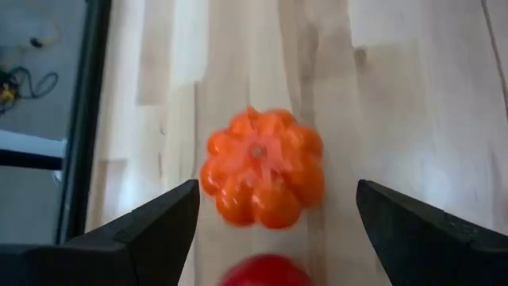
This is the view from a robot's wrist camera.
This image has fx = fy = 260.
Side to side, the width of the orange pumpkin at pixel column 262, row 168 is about 71 millimetres.
